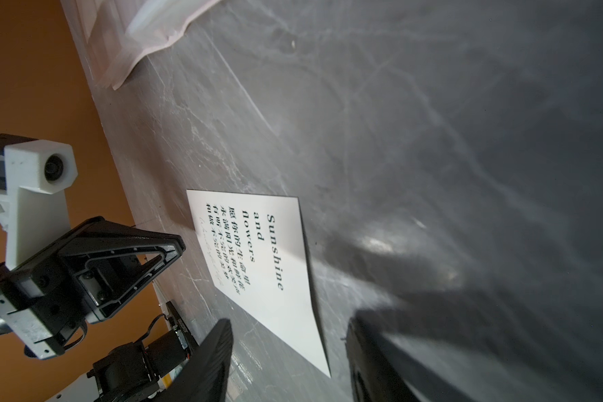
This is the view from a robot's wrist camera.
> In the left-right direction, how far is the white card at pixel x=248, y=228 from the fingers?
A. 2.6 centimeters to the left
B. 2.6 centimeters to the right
A
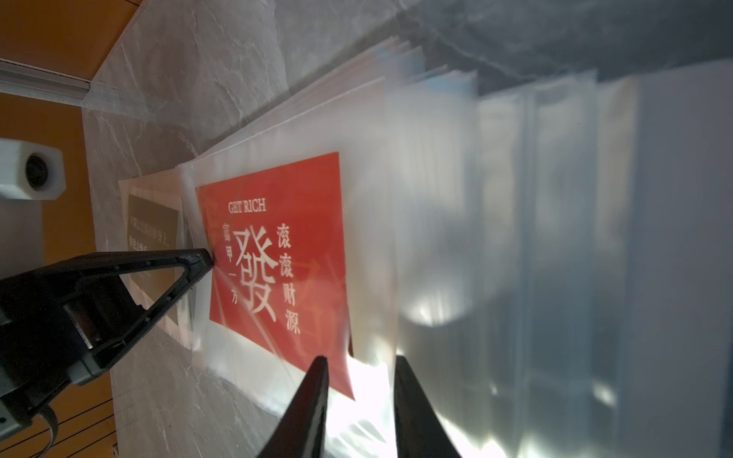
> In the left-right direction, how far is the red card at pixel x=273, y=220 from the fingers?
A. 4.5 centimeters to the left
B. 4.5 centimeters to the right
A
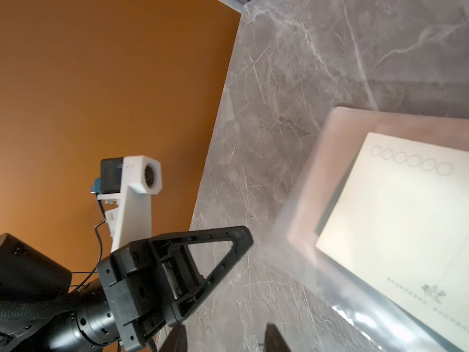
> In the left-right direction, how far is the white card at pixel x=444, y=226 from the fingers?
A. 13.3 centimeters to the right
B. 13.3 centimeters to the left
A
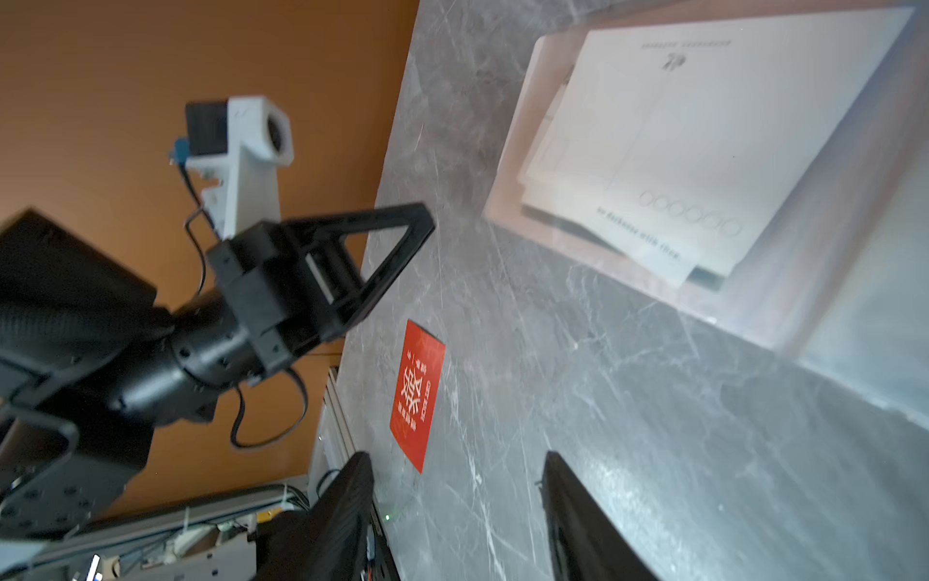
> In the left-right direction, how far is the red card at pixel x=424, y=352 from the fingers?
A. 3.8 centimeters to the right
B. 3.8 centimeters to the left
B
